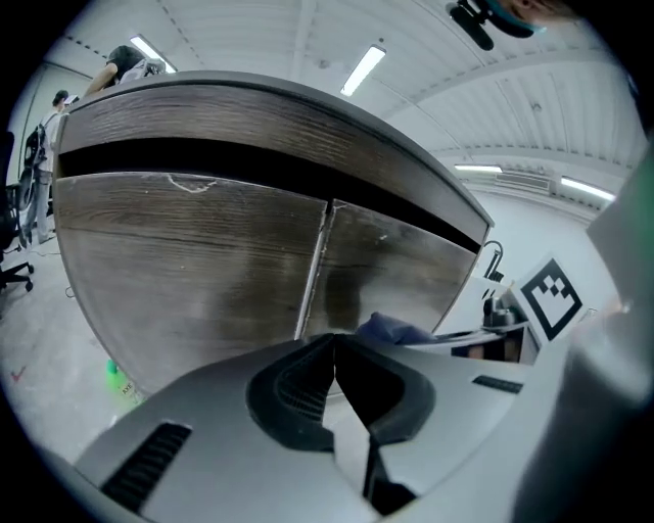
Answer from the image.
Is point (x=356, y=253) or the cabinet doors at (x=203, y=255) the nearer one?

cabinet doors at (x=203, y=255)

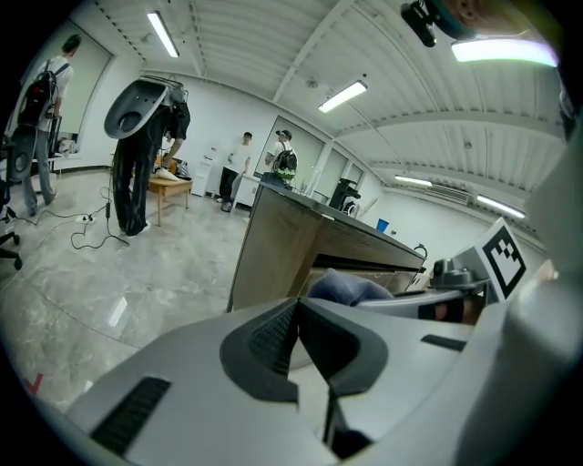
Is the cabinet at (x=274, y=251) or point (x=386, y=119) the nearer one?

cabinet at (x=274, y=251)

